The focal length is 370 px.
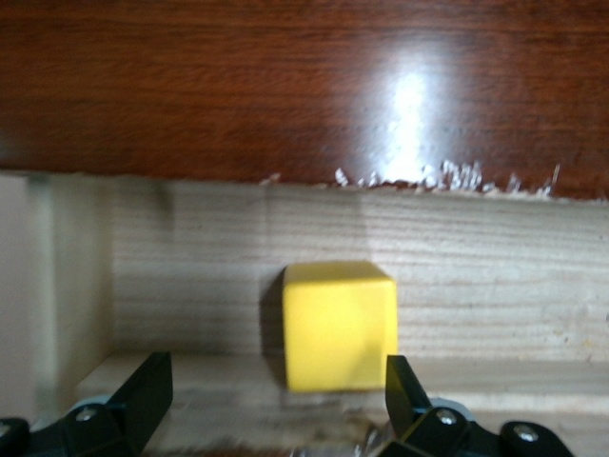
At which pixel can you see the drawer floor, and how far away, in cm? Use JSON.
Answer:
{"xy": [190, 267], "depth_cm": 20.1}

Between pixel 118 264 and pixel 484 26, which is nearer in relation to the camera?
pixel 484 26

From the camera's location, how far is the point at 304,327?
0.165 m

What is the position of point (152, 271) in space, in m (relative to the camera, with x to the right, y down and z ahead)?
(-0.084, 0.023, 0.200)

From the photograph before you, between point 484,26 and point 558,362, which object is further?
point 558,362

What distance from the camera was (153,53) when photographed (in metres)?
0.115

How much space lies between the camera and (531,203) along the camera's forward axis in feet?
0.677

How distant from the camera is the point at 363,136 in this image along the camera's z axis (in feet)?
0.385

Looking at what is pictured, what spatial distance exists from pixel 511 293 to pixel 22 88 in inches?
9.51

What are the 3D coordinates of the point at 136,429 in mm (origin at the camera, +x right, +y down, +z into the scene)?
(-55, 65, 118)

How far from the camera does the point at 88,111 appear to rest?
4.56 inches

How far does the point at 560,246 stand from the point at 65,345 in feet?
0.851

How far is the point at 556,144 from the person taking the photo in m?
0.120

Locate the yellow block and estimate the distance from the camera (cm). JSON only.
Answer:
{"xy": [337, 324], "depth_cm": 16.6}

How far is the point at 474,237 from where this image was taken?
0.206m

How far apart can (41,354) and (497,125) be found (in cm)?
19.6

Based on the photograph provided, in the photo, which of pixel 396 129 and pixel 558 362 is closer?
pixel 396 129

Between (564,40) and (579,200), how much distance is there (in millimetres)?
52

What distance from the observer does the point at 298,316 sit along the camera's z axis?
16.5 cm
